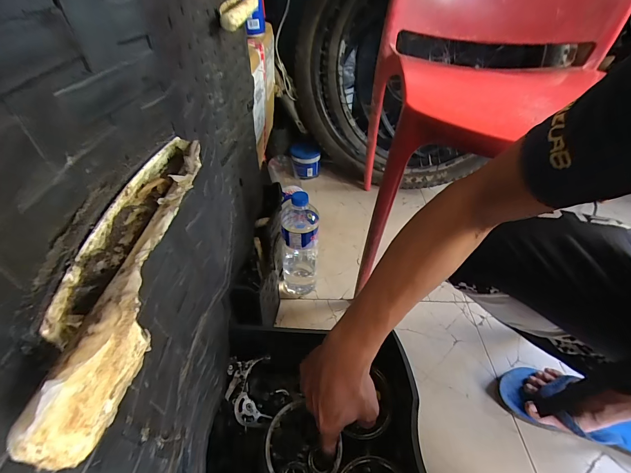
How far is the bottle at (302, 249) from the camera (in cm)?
65.3
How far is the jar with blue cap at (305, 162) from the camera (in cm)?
107.1
